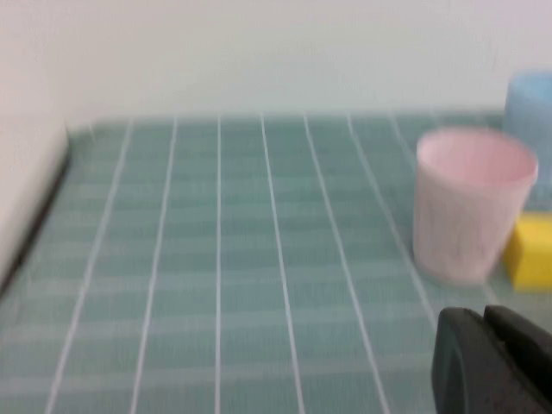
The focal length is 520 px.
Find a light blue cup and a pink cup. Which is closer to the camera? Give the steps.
Light blue cup: at (528, 112), depth ≈ 45.2 cm
Pink cup: at (476, 176), depth ≈ 39.2 cm
Depths: 39.2 < 45.2
Closer: pink cup
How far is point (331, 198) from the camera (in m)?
0.462
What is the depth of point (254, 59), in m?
0.589
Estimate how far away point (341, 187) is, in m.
0.476
